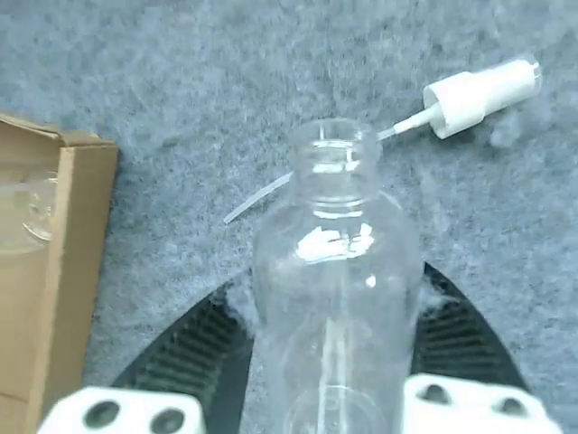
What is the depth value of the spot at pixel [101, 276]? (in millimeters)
About 209 millimeters
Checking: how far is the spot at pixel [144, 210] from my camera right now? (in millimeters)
About 201 millimeters
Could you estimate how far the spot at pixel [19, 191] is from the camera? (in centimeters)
About 20.2 centimeters
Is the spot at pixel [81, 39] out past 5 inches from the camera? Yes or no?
Yes
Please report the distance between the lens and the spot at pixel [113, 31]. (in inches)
About 7.3 inches
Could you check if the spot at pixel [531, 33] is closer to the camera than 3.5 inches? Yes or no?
No
